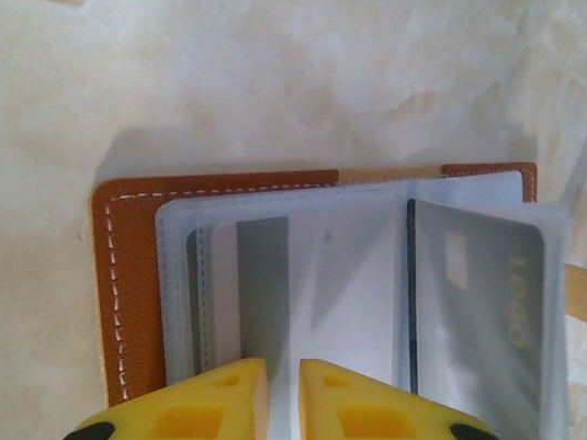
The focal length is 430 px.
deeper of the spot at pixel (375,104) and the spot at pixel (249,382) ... spot at pixel (375,104)
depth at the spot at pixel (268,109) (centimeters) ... 10
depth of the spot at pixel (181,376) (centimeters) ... 9
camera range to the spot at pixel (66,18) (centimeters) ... 7
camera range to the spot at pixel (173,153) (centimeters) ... 9
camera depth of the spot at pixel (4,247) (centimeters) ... 7
